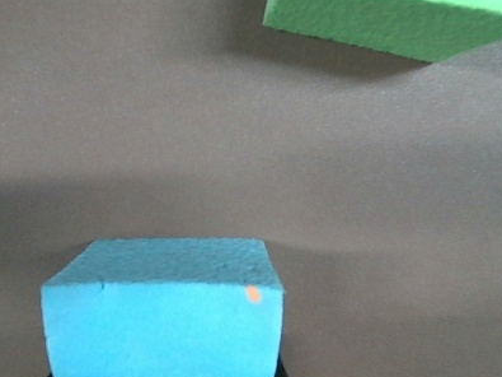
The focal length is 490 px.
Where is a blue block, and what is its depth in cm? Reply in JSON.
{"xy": [165, 327], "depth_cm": 11.5}
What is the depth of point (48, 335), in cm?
11.7
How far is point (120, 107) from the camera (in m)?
0.170
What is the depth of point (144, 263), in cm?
13.5
